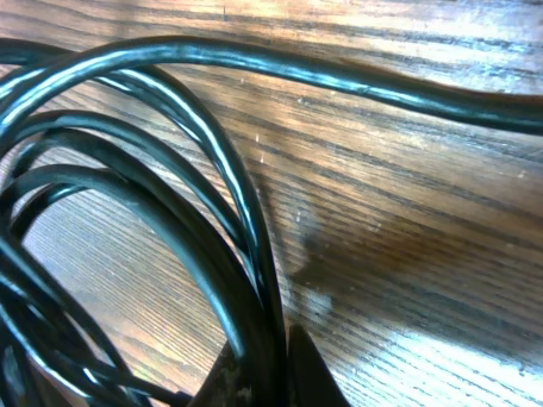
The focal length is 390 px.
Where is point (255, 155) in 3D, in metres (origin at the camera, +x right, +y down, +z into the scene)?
(-0.004, -0.012, 0.096)

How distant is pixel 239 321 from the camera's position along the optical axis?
0.081 meters

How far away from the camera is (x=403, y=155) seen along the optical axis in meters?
0.073

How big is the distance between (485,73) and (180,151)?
7.8cm

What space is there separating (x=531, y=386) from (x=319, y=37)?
0.266 ft

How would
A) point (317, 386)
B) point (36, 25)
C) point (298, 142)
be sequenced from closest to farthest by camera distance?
point (317, 386) → point (298, 142) → point (36, 25)

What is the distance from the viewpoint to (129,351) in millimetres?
209

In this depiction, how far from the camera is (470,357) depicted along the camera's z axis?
0.082m

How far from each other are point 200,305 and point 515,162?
113mm

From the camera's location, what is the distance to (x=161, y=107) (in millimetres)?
100

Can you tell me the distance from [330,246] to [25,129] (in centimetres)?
8.6

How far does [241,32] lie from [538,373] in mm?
93

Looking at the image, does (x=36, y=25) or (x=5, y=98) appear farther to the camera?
(x=36, y=25)

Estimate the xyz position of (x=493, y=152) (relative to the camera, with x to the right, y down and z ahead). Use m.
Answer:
(0.037, -0.008, 0.063)

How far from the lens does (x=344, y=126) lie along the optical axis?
78mm

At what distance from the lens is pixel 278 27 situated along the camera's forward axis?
78 mm

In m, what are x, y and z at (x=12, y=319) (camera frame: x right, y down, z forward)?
(-0.074, 0.033, 0.112)

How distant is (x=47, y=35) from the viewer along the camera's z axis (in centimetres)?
13.1

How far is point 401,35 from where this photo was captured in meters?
0.064

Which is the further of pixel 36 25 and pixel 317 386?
pixel 36 25

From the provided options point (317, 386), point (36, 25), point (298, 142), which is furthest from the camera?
point (36, 25)

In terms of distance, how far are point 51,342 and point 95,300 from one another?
9.7 cm
